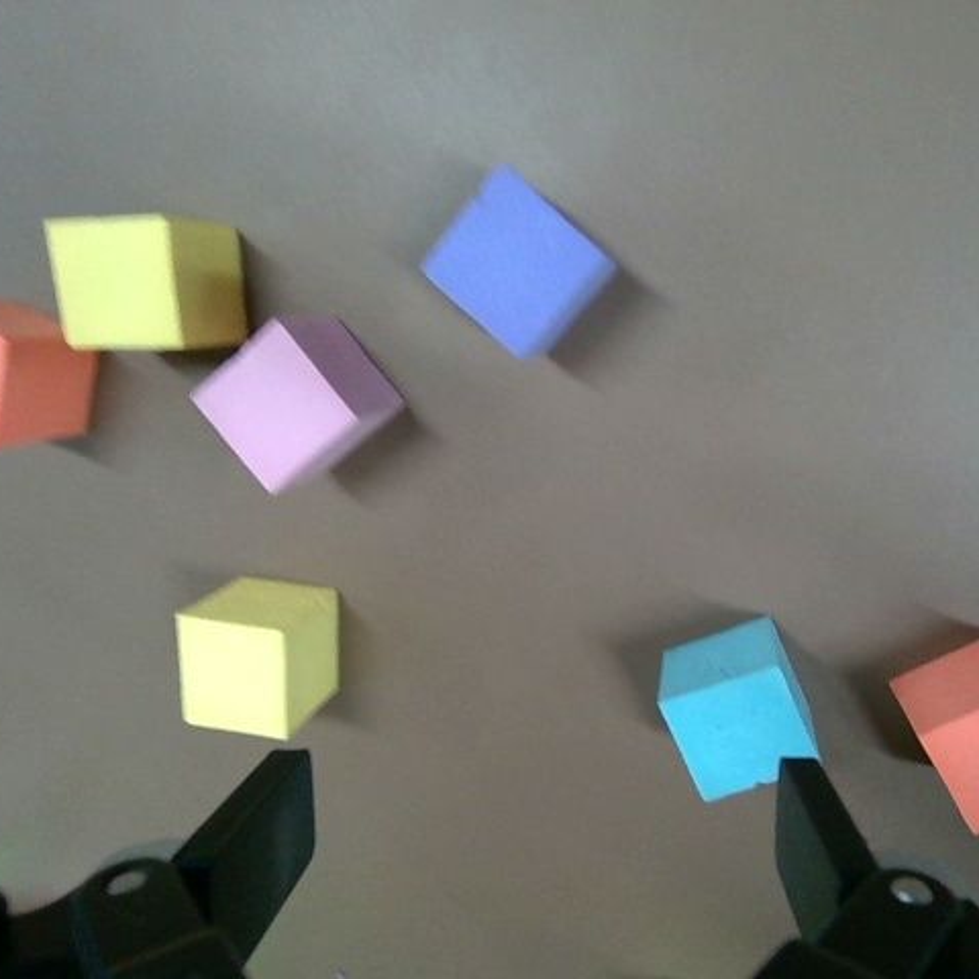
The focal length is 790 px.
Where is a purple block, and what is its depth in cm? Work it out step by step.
Position in the image: (296, 398)
Edge pixels: (233, 450), (360, 345)
Apparent span = √((360 - 233)² + (450 - 345)²) = 165 px
True span ≈ 8.3 cm
Distance from the camera = focal length × true span / apparent span = 790 × 8.3 / 165 = 39.7 cm
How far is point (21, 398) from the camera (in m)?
0.405
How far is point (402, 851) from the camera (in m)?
0.493
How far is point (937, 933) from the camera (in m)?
0.096
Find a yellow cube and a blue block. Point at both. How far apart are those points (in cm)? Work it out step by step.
Yellow cube: at (260, 641), depth ≈ 40.4 cm
Blue block: at (514, 264), depth ≈ 34.2 cm
Difference in the image plane ≈ 22.2 cm
Depth difference = 40.4 - 34.2 = 6.2 cm
Total distance = √(difference in the image plane² + depth difference²) = √(22.2² + 6.2²) = 23.0 cm
